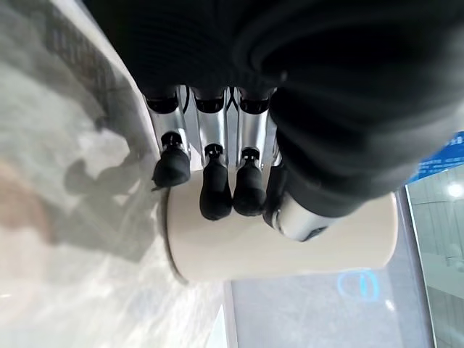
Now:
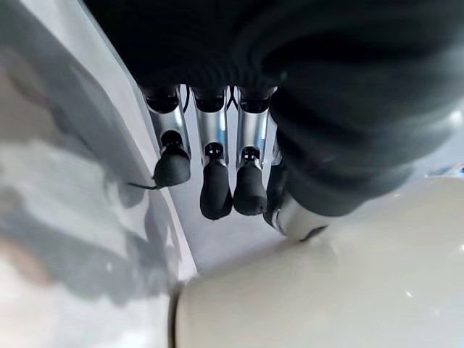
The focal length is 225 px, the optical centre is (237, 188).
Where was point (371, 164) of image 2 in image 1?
on the gripper
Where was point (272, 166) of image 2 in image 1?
on the gripper
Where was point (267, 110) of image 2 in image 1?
on the gripper
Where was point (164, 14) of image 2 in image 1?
on the gripper
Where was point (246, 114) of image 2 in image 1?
on the gripper
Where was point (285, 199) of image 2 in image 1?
on the gripper
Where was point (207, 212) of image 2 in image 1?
on the gripper
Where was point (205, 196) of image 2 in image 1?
on the gripper
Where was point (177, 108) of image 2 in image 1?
on the gripper
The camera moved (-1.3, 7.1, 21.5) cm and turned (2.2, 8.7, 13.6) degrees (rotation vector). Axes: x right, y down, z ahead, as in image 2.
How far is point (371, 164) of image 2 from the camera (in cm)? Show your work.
In image 1: it moves with the camera, so can't triangulate
Estimated depth ≈ 7.1 cm
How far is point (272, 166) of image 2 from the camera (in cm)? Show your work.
In image 1: it moves with the camera, so can't triangulate
Estimated depth ≈ 12.3 cm
